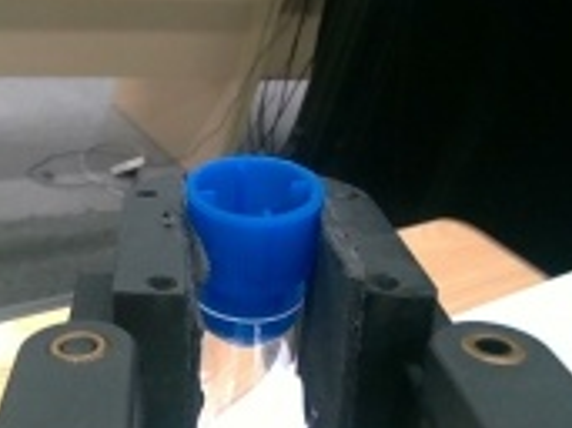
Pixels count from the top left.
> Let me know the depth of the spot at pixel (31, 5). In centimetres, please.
Close to 140.1 centimetres.
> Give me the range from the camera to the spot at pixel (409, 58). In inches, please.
Roughly 54.7 inches.
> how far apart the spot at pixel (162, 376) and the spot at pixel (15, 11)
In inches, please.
Close to 58.0 inches.
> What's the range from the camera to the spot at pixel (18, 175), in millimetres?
Roughly 1764 millimetres from the viewpoint.
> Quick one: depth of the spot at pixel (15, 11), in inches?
That's 54.5 inches.
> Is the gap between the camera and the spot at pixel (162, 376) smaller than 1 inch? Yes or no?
no
